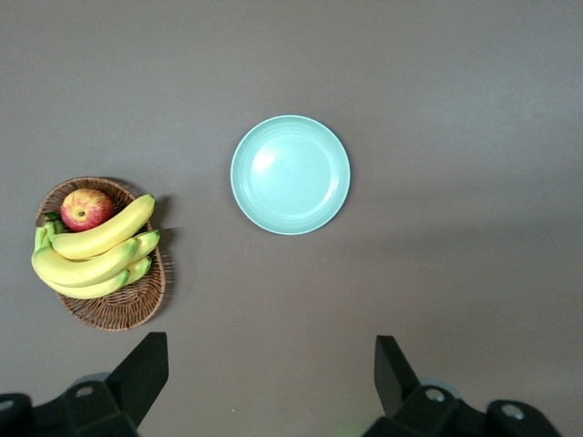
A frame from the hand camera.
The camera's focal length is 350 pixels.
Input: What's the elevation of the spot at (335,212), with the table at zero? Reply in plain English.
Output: It's 0.025 meters up.
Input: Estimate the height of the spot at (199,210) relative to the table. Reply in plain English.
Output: Its height is 0.000 meters.
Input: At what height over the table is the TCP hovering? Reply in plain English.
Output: I'd estimate 0.464 meters.
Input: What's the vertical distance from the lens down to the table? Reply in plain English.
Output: The camera is at 0.616 meters.
